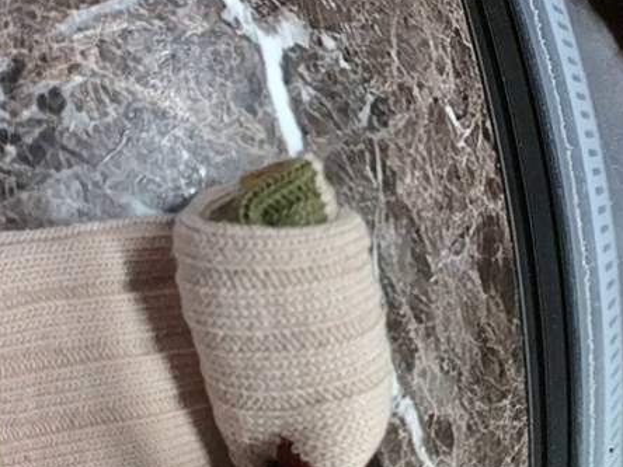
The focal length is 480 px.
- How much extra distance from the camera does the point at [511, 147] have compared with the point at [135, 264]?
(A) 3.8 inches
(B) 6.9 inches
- A
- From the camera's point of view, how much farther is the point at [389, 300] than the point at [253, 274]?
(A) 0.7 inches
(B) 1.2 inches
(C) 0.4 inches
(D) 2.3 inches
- D
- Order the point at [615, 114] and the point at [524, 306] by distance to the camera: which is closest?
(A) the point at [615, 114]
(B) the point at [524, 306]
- B
